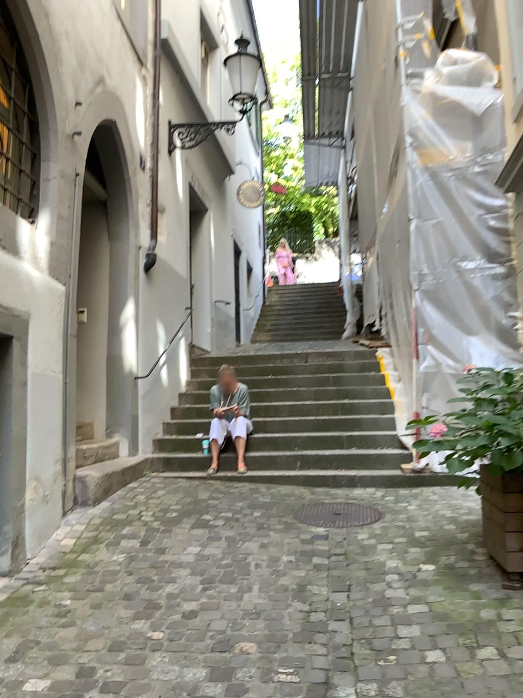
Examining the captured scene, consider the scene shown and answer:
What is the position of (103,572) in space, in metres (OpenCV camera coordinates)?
(-0.92, 1.30, 3.36)

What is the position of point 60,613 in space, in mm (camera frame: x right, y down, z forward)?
(-1006, 1322, 2898)

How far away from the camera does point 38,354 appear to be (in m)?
3.85

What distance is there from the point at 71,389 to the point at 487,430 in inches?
123

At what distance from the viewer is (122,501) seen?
15.3 ft

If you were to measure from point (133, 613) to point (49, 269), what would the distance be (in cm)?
240

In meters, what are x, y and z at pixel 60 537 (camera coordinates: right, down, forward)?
(-1.37, 1.28, 3.95)

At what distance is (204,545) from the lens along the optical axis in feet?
12.3

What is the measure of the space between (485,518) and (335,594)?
2.97ft

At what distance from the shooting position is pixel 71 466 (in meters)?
4.48

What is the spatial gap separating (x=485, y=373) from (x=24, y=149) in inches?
133

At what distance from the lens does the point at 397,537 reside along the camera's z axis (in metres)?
3.79

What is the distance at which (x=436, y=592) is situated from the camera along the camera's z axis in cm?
290

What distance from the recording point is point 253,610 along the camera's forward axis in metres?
2.83

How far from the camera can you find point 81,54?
4.28 metres

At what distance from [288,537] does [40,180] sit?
119 inches

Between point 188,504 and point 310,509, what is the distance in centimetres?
97

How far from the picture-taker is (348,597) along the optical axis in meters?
2.93
